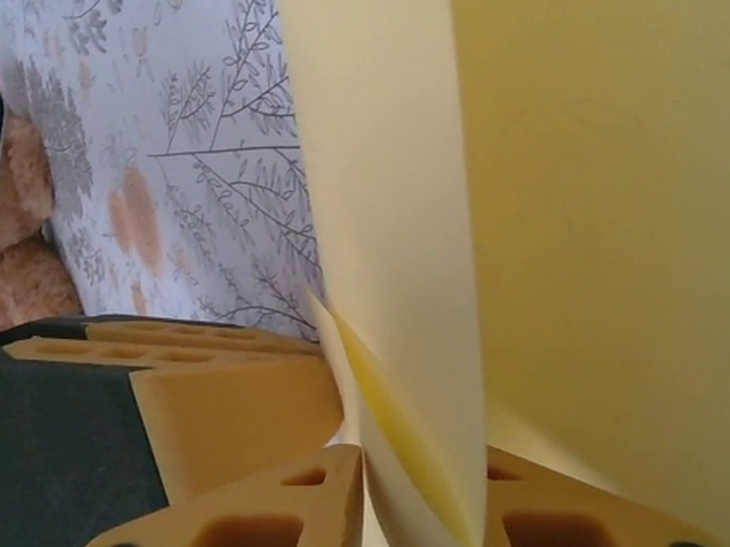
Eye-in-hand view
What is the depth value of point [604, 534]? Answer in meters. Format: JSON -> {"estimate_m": 0.068}
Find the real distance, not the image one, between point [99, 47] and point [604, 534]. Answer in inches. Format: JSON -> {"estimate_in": 10.3}
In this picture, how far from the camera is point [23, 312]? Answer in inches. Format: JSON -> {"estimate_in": 17.7}
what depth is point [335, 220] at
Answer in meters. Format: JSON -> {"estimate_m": 0.123}
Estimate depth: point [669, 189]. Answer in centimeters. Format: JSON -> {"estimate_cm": 7.2}
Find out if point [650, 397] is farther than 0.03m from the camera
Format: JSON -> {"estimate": true}
